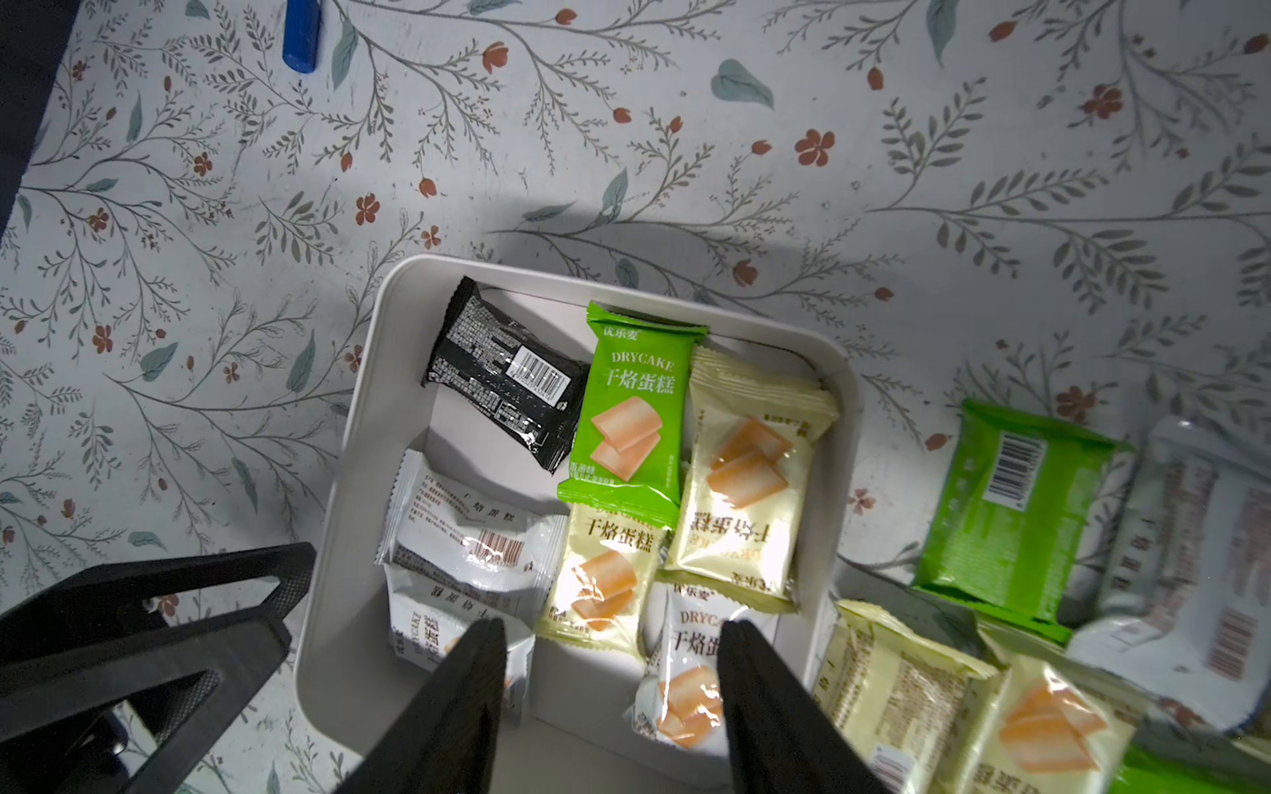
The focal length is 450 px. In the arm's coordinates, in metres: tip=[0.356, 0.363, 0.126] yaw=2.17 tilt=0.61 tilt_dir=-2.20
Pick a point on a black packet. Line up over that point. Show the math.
Black packet: at (510, 384)
Where the gripper would land: (667, 545)
Offset right in the image ~ -0.074 m
Offset up in the image ~ 0.064 m
Image right, in the arm's axes = (cos(yaw), sin(yaw)) = (cos(2.17), sin(2.17)) = (-0.564, 0.826)
Image up, in the arm's axes = (-sin(yaw), cos(yaw)) = (-0.826, -0.564)
Move = offset right * image right + offset up * image up = -0.074 * (-0.564, 0.826) + 0.064 * (-0.826, -0.564) = (-0.011, -0.097) m
Target = tip + move = (0.356, 0.363) + (-0.011, -0.097) = (0.345, 0.266) m
Distance to move = sqrt((-0.011)**2 + (-0.097)**2) = 0.098 m
Lined up to begin with (within 0.02 m)? 0.098 >= 0.02, so no
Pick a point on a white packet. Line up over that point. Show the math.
White packet: at (688, 661)
Where the gripper would land: (667, 545)
Offset right in the image ~ 0.008 m
Offset up in the image ~ -0.044 m
Image right, in the arm's axes = (cos(yaw), sin(yaw)) = (cos(2.17), sin(2.17)) = (-0.564, 0.826)
Image up, in the arm's axes = (-sin(yaw), cos(yaw)) = (-0.826, -0.564)
Move = offset right * image right + offset up * image up = 0.008 * (-0.564, 0.826) + (-0.044) * (-0.826, -0.564) = (0.032, 0.031) m
Target = tip + move = (0.356, 0.363) + (0.032, 0.031) = (0.388, 0.394) m
Distance to move = sqrt(0.032**2 + 0.031**2) = 0.045 m
Lined up to begin with (within 0.02 m)? 0.045 >= 0.02, so no
